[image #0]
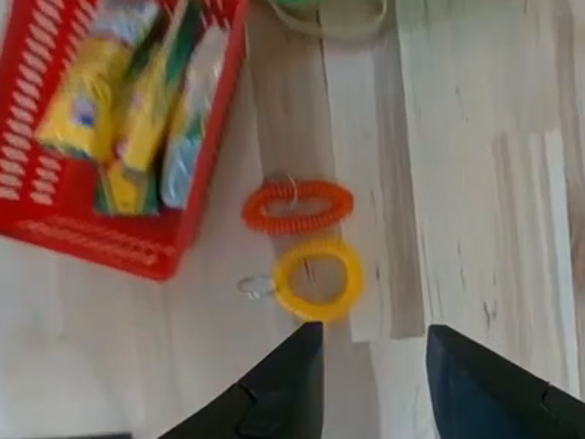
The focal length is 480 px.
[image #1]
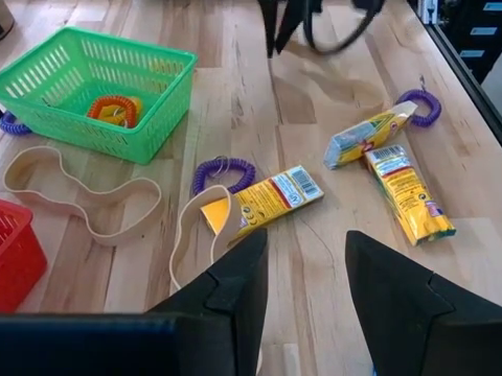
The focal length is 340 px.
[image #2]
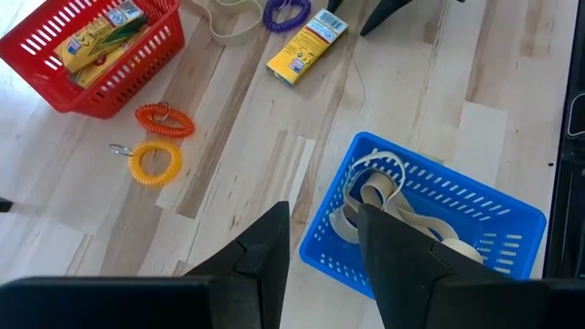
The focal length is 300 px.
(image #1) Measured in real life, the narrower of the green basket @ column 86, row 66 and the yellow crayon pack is the yellow crayon pack.
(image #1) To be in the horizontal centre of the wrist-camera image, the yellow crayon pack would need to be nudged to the left.
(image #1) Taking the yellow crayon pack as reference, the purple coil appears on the left side in the photo.
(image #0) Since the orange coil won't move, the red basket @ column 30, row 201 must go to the right in the image to meet it.
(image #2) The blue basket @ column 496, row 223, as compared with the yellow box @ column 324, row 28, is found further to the right in the image.
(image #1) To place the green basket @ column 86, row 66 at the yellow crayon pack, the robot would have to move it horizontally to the right in the image.
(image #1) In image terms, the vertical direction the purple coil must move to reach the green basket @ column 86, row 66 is up.
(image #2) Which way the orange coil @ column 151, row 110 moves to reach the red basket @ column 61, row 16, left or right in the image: left.
